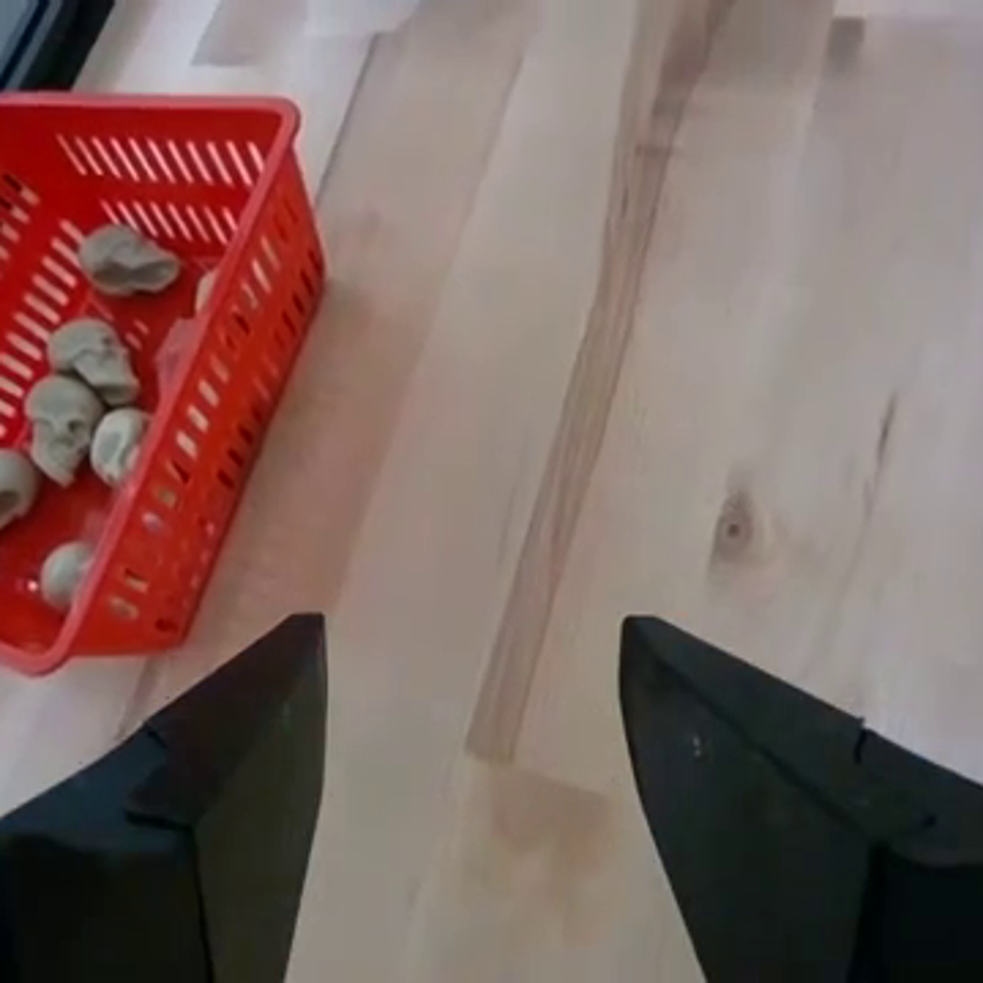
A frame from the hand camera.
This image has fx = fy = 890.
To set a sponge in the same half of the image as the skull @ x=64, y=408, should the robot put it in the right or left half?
left
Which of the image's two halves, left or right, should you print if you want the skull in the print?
left
